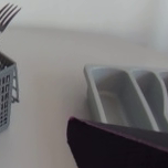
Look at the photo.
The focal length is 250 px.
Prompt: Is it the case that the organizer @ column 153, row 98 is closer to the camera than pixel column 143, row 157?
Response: nope

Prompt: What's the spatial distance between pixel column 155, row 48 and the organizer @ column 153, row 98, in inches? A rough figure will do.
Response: 16 in

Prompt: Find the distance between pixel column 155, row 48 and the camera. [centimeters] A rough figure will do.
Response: 85 cm

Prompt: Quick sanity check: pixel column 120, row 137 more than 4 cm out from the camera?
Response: yep

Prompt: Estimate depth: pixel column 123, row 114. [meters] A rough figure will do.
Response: 0.46 m

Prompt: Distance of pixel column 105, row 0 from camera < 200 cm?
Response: yep

